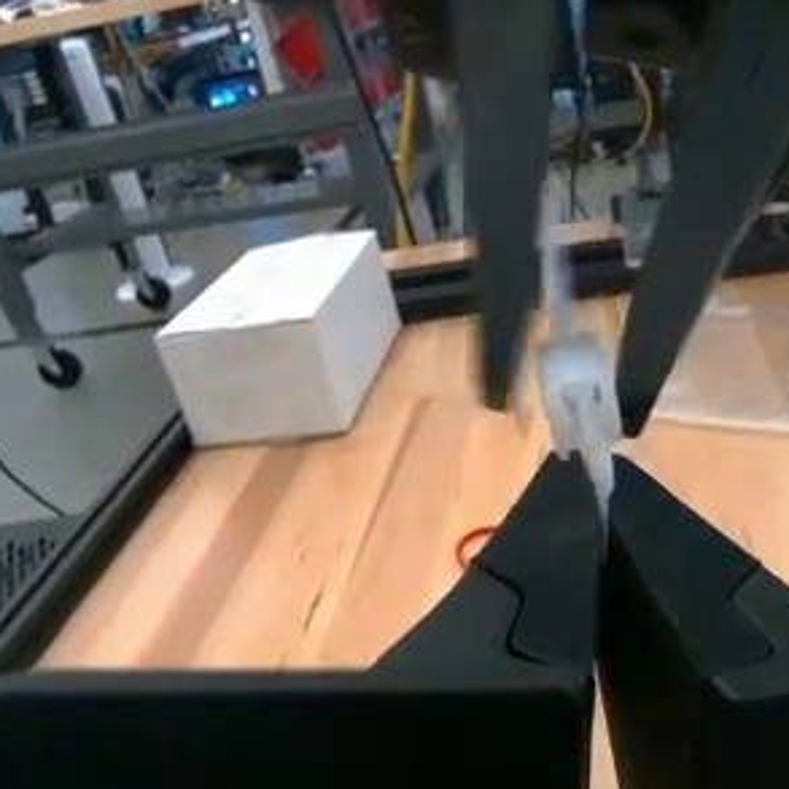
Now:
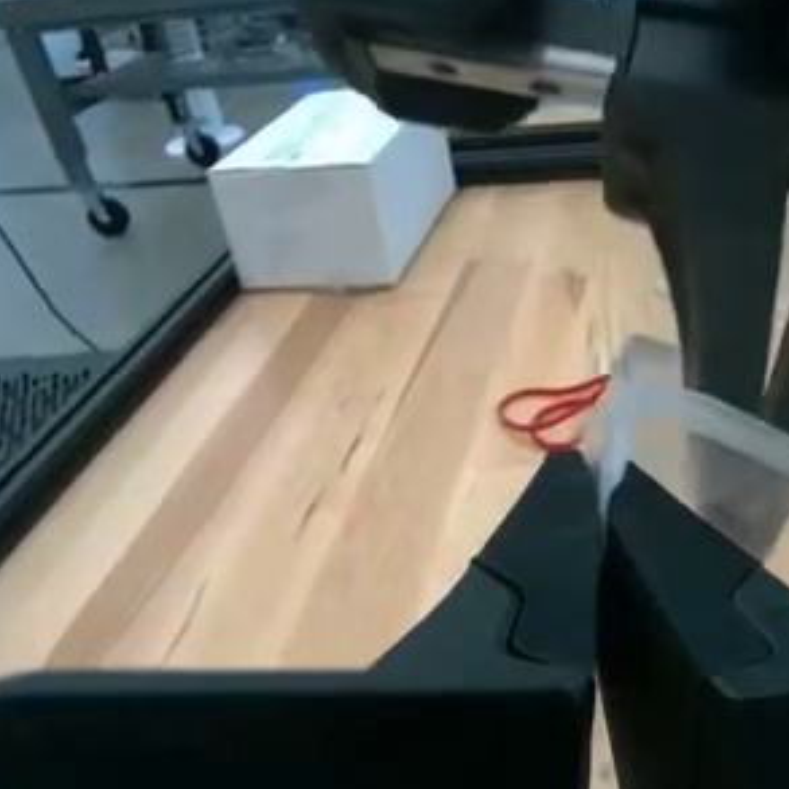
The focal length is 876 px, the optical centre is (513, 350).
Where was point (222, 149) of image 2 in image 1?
[171, 294]
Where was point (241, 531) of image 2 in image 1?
hidden
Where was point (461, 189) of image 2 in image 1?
[407, 327]
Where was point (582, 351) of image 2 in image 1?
hidden
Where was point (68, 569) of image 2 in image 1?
hidden
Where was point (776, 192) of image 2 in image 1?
moved
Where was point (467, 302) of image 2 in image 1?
[419, 442]
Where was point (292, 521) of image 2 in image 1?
hidden
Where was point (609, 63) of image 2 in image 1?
moved
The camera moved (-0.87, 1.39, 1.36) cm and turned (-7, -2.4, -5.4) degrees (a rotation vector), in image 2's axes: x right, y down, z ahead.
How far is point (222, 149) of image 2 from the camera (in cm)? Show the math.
Same point in image 1: (171, 294)
Lens distortion: small
Without the rotation = (171, 294) rotated by (7, 2.4, 5.4) degrees = (219, 156)
Parallax in y = 156 - 149 = 7 px, too small to triangulate
Depth ≈ 316.1 cm
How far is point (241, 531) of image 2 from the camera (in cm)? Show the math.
Same point in image 1: hidden, so can't triangulate
Depth ≈ 36.2 cm
